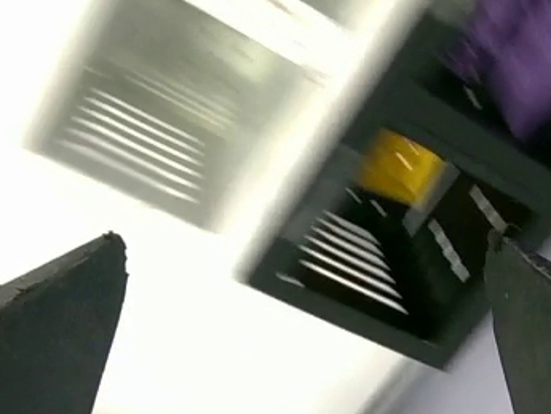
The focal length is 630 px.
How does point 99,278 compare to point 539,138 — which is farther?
point 539,138

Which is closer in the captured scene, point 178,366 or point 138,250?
point 138,250

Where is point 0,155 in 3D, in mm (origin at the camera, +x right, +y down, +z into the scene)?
(-94, -18, 223)

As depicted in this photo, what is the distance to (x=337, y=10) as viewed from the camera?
0.696 feet

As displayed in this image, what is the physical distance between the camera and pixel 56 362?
0.12 metres

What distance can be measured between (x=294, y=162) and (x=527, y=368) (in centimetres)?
13.0

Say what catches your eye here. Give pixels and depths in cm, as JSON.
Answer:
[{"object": "black tray", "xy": [417, 342], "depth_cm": 27.0}]

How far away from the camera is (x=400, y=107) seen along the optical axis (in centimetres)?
22.3

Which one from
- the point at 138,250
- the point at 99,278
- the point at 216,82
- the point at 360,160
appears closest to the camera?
the point at 99,278

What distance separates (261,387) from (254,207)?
0.810ft

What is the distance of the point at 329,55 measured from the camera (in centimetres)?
21.2

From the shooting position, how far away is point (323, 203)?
0.784 feet

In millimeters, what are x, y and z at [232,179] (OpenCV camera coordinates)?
(-17, -11, 250)

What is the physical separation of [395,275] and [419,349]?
0.157 ft

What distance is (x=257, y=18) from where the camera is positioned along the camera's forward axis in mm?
205

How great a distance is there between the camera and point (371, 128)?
8.89 inches

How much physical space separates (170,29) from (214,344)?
0.707 feet

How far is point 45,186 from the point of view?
22.9 cm
